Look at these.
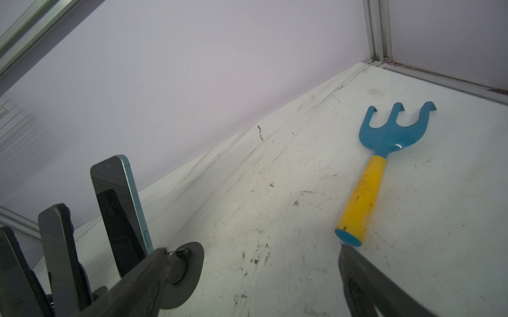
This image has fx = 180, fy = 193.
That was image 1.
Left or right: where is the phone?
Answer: Left.
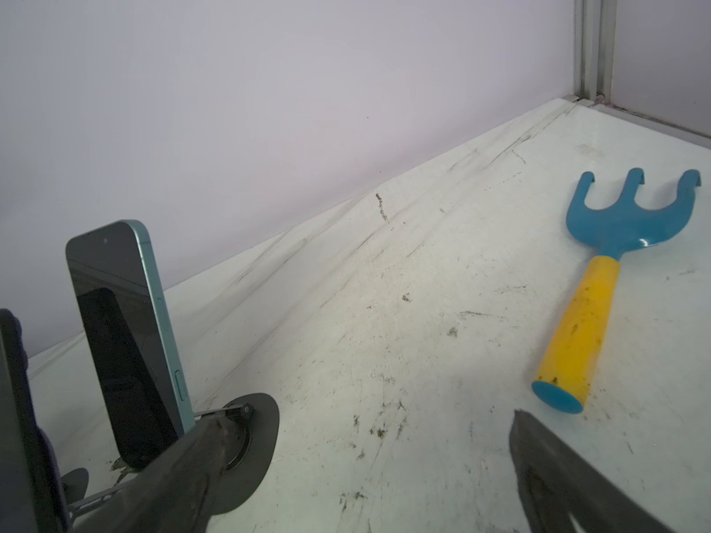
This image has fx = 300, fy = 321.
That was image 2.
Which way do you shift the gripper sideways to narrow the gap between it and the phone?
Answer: Left.
